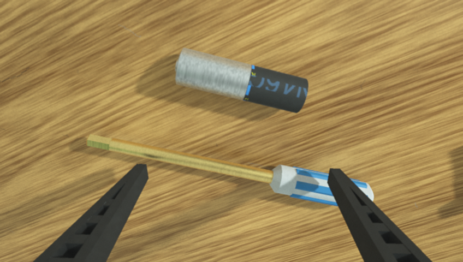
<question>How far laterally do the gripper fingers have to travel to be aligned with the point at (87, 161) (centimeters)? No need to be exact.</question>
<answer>7 cm left, roughly.</answer>
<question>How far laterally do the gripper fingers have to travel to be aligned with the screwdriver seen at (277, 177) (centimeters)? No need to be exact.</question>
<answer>2 cm right, roughly.</answer>
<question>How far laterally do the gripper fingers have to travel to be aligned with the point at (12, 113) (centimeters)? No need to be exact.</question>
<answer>10 cm left, roughly.</answer>
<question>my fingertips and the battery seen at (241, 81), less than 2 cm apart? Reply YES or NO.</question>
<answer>NO.</answer>
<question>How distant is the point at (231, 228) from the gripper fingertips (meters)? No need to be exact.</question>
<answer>Roughly 0.05 m.</answer>
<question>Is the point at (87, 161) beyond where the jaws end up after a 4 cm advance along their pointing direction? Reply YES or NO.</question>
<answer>NO.</answer>
